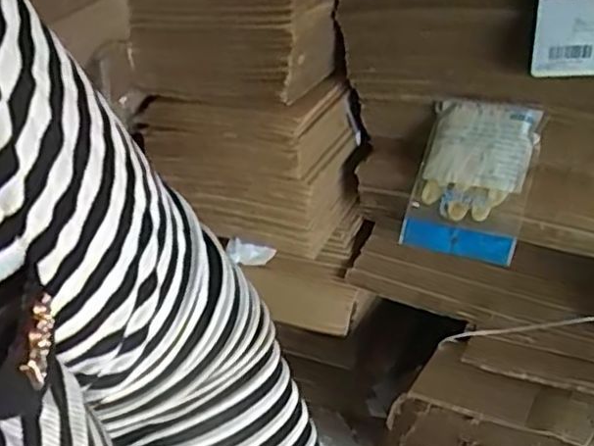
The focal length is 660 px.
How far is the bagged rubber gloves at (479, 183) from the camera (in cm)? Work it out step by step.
Edge pixels: (490, 102), (453, 255)
True size ~ 18.3 cm
Size in the image = sqrt((490 - 453)**2 + (255 - 102)**2) = 157 px
Depth = focal length * true size / size in the image = 660 * 18.3 / 157 = 76.9 cm
